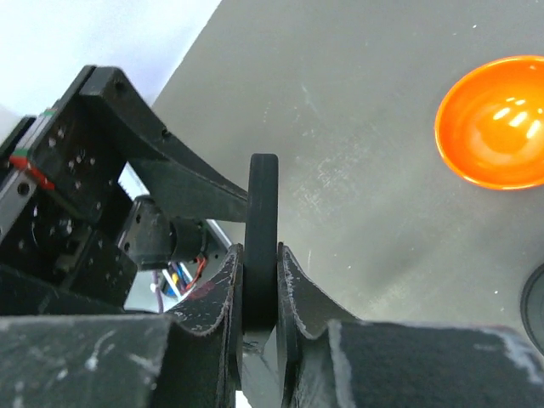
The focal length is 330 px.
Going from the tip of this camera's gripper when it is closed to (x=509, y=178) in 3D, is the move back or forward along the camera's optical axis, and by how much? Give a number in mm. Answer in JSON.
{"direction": "forward", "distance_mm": 135}

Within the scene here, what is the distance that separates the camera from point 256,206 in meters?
0.13

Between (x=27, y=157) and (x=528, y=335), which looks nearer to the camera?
(x=27, y=157)

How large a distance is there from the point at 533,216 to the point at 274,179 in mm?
294

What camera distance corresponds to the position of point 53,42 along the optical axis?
0.48 m

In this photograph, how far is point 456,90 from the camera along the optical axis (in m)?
0.29

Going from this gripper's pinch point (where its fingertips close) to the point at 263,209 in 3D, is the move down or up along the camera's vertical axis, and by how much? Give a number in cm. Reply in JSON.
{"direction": "up", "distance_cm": 1.9}

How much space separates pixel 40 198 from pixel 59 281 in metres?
0.04

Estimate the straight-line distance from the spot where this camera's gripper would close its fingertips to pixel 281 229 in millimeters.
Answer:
283

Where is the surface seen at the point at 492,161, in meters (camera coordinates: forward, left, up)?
(0.304, -0.203, 0.041)

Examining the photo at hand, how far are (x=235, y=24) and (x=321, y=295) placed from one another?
0.52 metres

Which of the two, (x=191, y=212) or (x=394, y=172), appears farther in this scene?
(x=394, y=172)

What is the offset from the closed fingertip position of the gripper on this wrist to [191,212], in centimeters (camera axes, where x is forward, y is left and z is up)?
(6.6, 4.8, 1.7)

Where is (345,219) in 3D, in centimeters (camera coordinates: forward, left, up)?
(39.1, -8.6, -1.5)

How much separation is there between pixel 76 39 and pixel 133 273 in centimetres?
46.4

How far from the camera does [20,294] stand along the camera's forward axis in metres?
0.11

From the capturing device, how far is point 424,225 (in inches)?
13.69

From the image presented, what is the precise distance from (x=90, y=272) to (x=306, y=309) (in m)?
0.13

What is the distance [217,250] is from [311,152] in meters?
0.19

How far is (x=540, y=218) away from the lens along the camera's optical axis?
0.984 ft

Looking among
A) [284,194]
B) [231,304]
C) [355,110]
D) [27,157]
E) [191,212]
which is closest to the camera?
[231,304]

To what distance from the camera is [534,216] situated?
30.2 centimetres

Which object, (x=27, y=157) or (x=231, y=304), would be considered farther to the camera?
(x=27, y=157)

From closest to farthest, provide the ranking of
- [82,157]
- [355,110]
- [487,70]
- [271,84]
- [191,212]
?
[82,157], [191,212], [487,70], [355,110], [271,84]

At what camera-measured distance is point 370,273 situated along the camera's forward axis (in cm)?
37.1

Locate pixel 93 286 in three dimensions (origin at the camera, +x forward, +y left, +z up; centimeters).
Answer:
(16.4, 8.9, -4.0)

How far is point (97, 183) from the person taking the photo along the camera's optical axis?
6.55 inches
